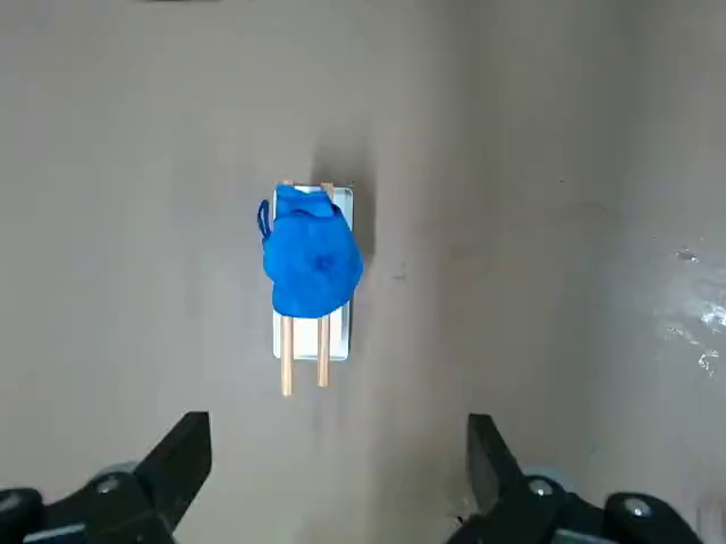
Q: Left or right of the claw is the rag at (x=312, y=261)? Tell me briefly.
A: Confirmed: left.
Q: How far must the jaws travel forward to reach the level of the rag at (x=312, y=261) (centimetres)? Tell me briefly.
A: Something like 30.5 cm.
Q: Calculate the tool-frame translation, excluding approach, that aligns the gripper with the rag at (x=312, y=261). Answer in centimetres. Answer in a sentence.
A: Shift 5.1 cm left and 3.0 cm up.
